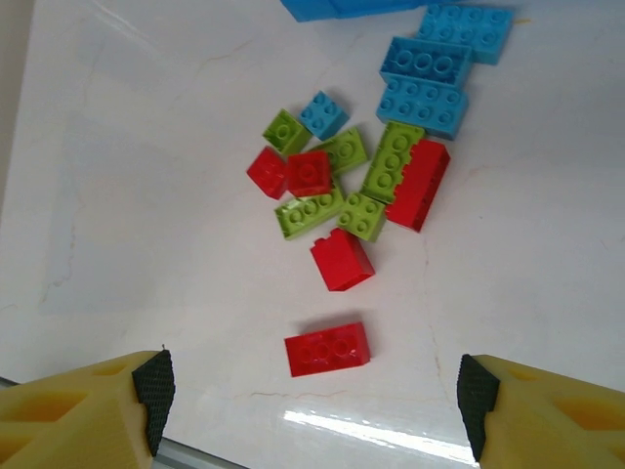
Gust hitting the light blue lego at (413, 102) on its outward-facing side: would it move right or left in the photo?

Left

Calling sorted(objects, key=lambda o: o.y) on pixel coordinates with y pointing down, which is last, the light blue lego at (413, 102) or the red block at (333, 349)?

The red block

